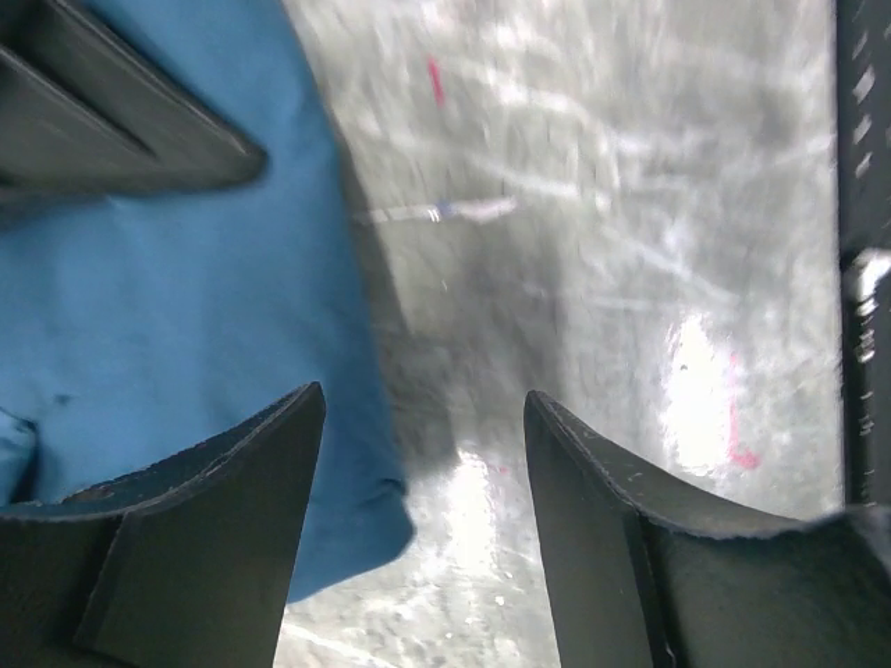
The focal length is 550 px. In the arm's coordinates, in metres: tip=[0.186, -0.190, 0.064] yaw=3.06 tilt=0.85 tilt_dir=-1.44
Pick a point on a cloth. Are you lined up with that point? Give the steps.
Cloth: at (162, 316)
Where the gripper would land if lowered vertically: (463, 376)
Error right in the image ≈ -0.121 m
Error up in the image ≈ 0.020 m
Image right, in the arm's axes = (cos(yaw), sin(yaw)) = (cos(3.06), sin(3.06)) = (-0.997, 0.082)
Image up, in the arm's axes = (-sin(yaw), cos(yaw)) = (-0.082, -0.997)
Move = error right × image right + error up × image up = -0.121 × (-0.997, 0.082) + 0.020 × (-0.082, -0.997) = (0.119, -0.030) m
Goal = tip + move = (0.186, -0.190) + (0.119, -0.030) = (0.305, -0.220) m
Distance to move = √(0.119² + (-0.030)²) = 0.123 m
Lined up (within 0.02 m)? 0.123 ≥ 0.02, so no
